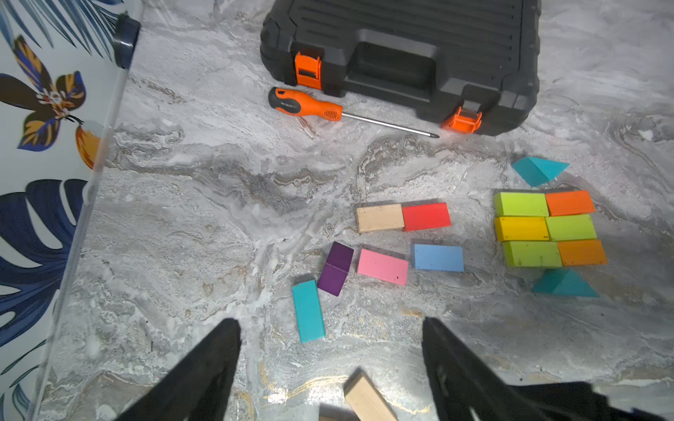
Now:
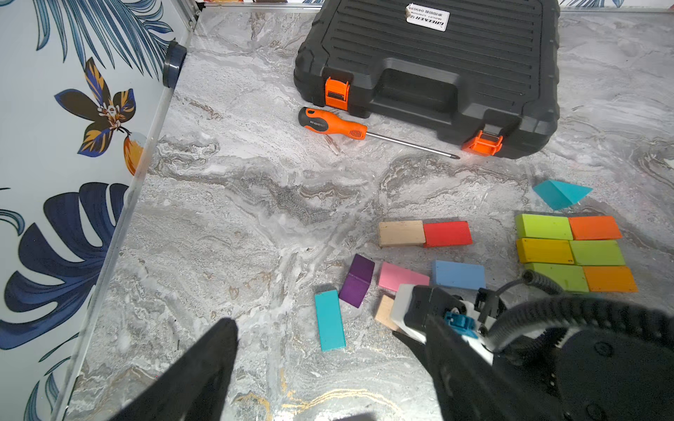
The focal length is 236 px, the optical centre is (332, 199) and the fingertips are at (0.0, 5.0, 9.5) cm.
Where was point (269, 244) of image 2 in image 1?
[243, 236]
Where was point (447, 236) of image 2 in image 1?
[426, 219]
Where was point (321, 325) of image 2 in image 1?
[300, 316]
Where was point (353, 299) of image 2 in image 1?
[332, 287]
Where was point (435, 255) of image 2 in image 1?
[414, 238]
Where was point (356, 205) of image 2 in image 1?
[333, 191]
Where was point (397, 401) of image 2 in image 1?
[378, 384]
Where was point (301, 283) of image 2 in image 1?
[278, 275]
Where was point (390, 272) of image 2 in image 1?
[369, 258]
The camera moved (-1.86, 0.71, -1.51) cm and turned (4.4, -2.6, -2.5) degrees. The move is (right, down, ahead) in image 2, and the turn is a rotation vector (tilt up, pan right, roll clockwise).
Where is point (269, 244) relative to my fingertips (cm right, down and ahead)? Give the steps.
In image 1: (243, 236)
Lens distortion: small
Without the rotation = (243, 236) rotated by (-4.4, 2.6, 2.5) degrees = (252, 250)
Disparity in x = 252 - 269 = -17 px
Pixels from centre = 252 - 332 = -80 px
Depth = (focal length × move right - pixels from centre × move ahead) / disparity = (236 × (-1.86) - (-80) × (-1.51)) / (-17) = (-438.96 - 120.8) / (-17) = -559.76 / (-17) = 32.9 cm
Right of the camera ≈ -8.7 cm
Down from the camera ≈ 5.9 cm
Offset = (right, down, depth) - fingertips = (-8.7, 5.9, 32.9) - (0.0, 5.0, 9.5) = (-8.7, 0.9, 23.4) cm
Between the fingers? no
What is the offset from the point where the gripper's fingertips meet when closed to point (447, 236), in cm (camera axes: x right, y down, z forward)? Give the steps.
In image 1: (426, 219)
Lens distortion: small
Without the rotation = (426, 219) rotated by (-4.4, 2.6, 2.5) degrees = (438, 242)
Disparity in x = 438 - 447 = -9 px, too small to triangulate
Estimated depth ≈ 31.3 cm
Right of the camera ≈ 15.3 cm
Down from the camera ≈ 4.7 cm
Offset = (right, down, depth) - fingertips = (15.3, 4.7, 31.3) - (0.0, 5.0, 9.5) = (15.3, -0.3, 21.8) cm
Between the fingers? no
